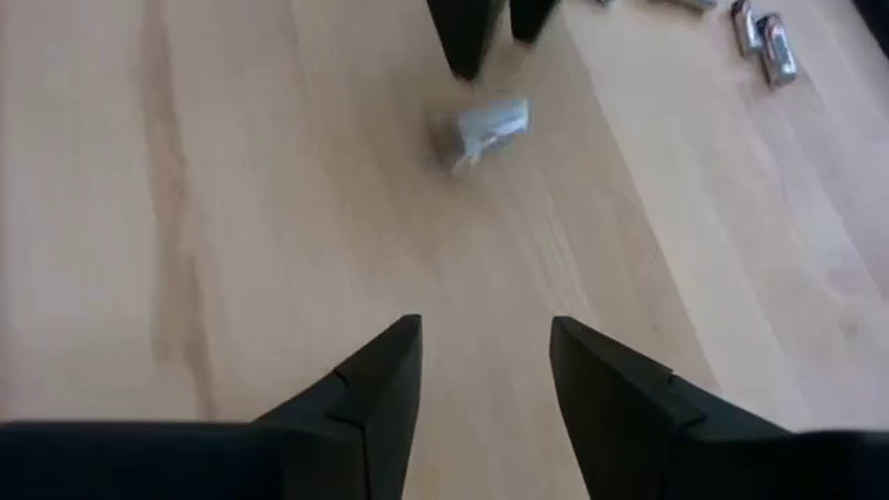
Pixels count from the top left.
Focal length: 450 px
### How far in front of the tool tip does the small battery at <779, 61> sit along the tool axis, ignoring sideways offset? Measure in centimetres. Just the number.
21.0

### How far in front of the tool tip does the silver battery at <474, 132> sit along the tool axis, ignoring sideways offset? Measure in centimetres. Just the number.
9.5

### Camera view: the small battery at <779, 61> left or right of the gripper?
right

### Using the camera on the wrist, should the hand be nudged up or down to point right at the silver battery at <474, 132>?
up

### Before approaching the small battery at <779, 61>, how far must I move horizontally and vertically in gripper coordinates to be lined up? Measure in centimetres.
right: 20.0, then up: 7.0

